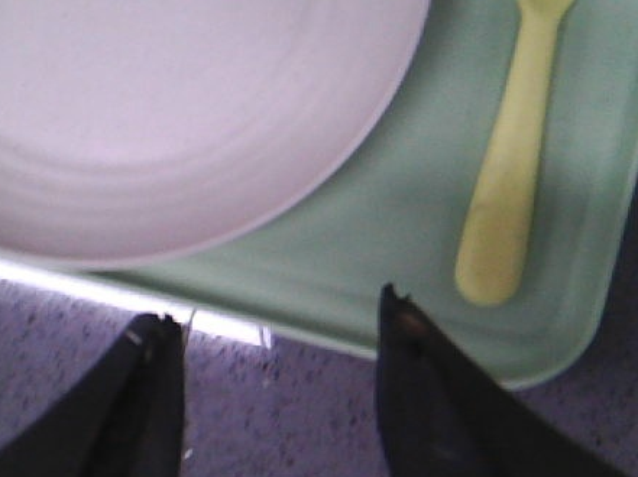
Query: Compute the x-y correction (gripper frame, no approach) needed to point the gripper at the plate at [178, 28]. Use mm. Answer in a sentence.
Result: Shift 35 millimeters to the left and 27 millimeters up.
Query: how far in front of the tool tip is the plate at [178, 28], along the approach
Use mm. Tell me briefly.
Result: Close to 161 millimeters.
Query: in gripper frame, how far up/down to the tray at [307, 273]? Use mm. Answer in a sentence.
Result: The up/down move of the end effector in its own frame that lines it up with the tray at [307, 273] is 55 millimeters down.
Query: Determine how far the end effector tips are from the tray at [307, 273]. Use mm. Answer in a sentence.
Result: It measures 141 millimeters.
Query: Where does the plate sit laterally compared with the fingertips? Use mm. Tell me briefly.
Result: Probably 35 millimeters to the left.
